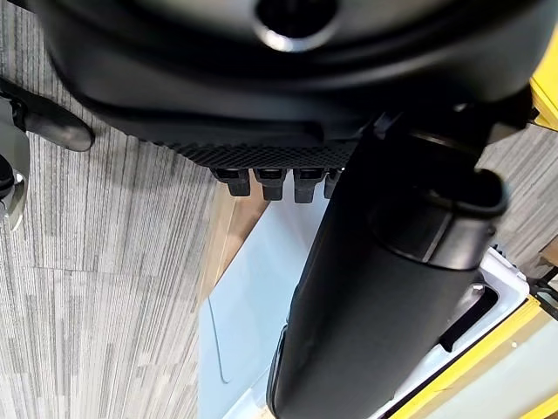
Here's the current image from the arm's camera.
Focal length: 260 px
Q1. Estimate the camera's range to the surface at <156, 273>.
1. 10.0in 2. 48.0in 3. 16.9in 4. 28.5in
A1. 4. 28.5in

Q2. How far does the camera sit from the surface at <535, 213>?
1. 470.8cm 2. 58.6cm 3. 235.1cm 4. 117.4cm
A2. 4. 117.4cm

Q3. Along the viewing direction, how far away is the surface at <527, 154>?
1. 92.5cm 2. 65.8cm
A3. 1. 92.5cm

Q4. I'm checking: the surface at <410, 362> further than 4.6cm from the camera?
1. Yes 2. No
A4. 1. Yes

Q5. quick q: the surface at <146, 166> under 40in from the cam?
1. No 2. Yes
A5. 2. Yes

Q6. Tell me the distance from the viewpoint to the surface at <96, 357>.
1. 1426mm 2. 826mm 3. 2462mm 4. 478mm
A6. 2. 826mm

